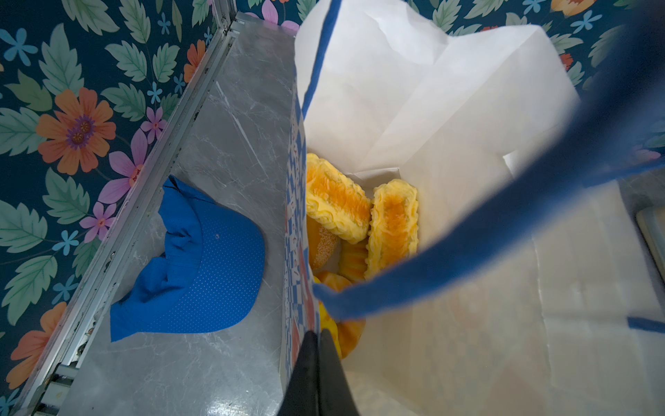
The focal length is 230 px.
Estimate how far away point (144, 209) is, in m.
0.37
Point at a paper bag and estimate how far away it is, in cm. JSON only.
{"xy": [437, 110], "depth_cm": 20.8}
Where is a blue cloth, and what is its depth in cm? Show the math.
Location: (195, 291)
Edges: (149, 262), (251, 306)
Span in pixels = √((251 − 149)² + (306 − 262)²) = 111 px
Real span ≈ 14.4 cm
Depth = focal length × real span ÷ span in pixels = 230 × 14.4 ÷ 111 = 29.8 cm
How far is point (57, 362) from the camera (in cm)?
31.1
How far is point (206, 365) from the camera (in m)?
0.31
